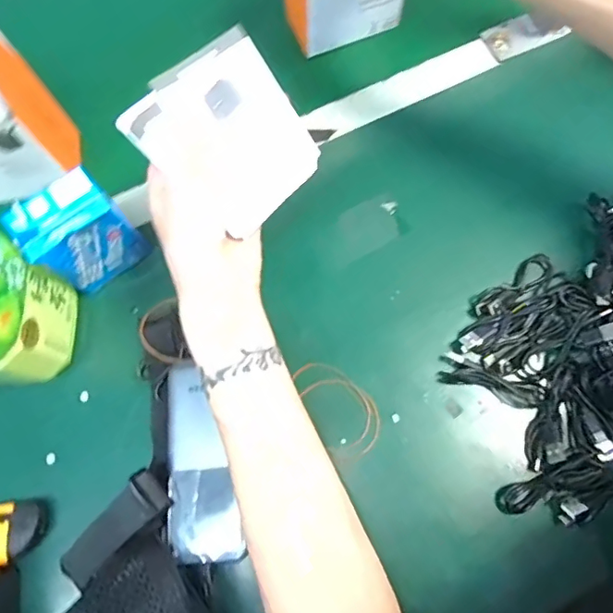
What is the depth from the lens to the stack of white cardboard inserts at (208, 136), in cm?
34.3
